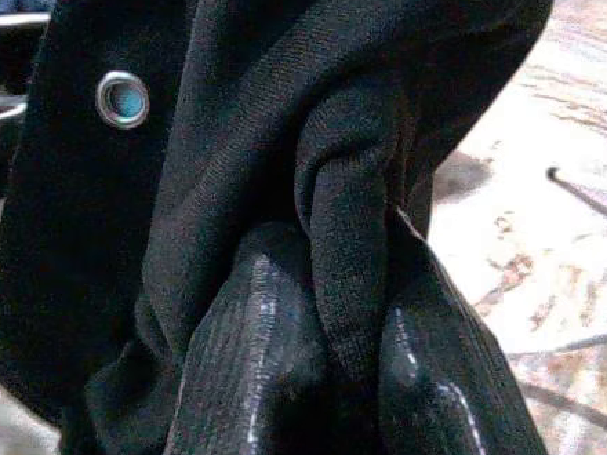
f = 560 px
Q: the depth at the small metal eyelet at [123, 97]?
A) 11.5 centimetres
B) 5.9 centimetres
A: A)
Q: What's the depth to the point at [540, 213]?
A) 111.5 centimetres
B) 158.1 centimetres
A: A)
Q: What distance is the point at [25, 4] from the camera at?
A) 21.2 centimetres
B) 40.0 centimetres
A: B)
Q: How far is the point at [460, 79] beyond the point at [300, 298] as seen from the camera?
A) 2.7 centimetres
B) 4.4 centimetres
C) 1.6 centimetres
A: A)
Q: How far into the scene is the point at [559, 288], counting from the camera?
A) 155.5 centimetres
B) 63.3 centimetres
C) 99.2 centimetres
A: C)
